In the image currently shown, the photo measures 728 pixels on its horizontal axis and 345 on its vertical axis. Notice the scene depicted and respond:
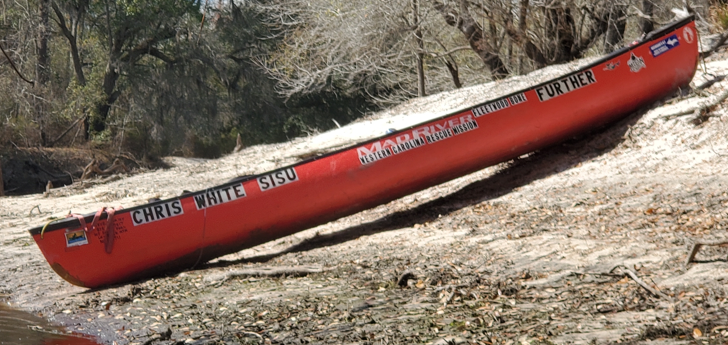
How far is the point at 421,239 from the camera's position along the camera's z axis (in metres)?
10.2

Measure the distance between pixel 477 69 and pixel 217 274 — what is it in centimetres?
1784

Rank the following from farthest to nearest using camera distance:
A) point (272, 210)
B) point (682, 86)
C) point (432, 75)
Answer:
1. point (432, 75)
2. point (682, 86)
3. point (272, 210)

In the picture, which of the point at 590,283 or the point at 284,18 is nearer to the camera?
the point at 590,283

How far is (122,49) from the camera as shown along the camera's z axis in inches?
1372

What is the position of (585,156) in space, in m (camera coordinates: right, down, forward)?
(2.79, -0.21, 12.28)

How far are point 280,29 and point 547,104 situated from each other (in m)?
21.2

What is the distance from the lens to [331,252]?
1024 cm

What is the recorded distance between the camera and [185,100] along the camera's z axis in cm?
3602

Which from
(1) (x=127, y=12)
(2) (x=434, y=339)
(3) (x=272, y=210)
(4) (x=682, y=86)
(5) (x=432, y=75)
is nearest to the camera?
(2) (x=434, y=339)

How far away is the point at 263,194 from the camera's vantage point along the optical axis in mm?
10307

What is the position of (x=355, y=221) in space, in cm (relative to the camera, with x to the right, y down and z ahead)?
(-11, 60, 1178)

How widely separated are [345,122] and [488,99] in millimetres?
21567

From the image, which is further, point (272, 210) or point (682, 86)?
point (682, 86)

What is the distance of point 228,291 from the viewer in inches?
343

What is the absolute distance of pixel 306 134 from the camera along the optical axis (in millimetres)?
32717

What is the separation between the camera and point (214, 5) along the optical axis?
1420 inches

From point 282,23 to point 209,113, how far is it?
12.8m

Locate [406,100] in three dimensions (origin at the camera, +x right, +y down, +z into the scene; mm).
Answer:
(1065, -1816, 24232)

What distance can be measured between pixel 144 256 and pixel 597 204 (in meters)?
4.71

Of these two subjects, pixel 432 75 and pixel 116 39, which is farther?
pixel 116 39

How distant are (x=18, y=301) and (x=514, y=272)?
508 centimetres

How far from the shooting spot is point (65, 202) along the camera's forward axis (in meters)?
16.2
